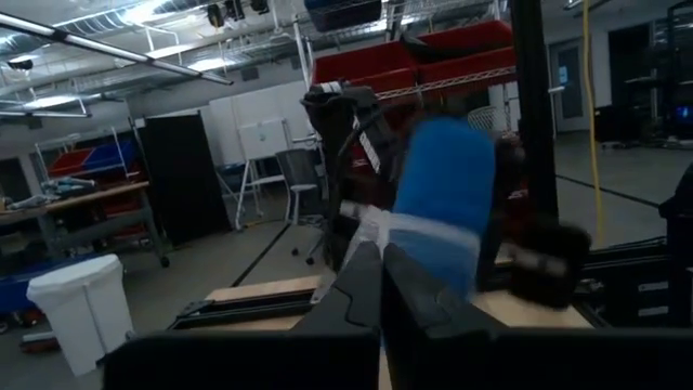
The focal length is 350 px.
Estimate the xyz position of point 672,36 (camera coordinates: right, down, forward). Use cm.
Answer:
(418.0, -208.5, 448.9)

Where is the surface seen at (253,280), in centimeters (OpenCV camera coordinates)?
(-78.2, 67.6, 289.1)

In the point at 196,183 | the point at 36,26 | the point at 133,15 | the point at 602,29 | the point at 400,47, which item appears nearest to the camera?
the point at 400,47

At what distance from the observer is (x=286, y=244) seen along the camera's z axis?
3688mm

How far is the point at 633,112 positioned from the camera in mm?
4800

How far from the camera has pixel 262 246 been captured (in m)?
3.766

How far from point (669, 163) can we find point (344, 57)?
13.956 feet

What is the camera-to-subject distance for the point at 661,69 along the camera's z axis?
15.130ft

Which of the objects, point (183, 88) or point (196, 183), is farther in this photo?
point (183, 88)

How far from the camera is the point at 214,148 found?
15.776 feet

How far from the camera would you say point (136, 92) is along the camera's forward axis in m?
5.184

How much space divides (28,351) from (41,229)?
0.884 meters

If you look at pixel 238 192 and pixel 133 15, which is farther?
pixel 238 192

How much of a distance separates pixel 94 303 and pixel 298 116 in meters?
3.249

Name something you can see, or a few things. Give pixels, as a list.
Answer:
- bandage (444,185)
- clear plastic bag (417,244)

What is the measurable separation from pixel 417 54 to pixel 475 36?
0.311 meters

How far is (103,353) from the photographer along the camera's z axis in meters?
2.125

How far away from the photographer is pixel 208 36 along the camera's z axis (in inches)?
174.69
